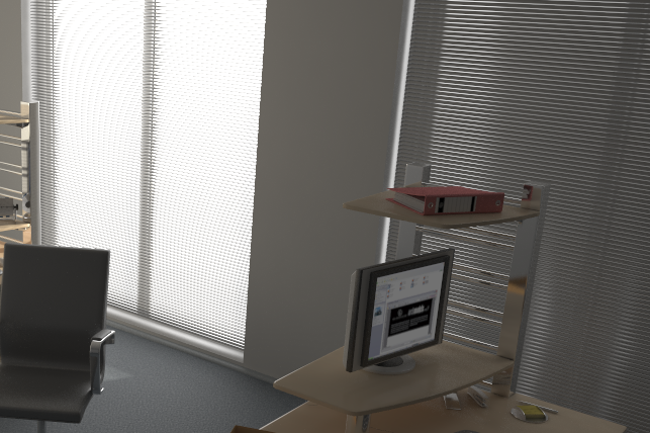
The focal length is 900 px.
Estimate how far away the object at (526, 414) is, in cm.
333.4
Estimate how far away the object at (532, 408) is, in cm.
339.9
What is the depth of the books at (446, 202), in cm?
324.3
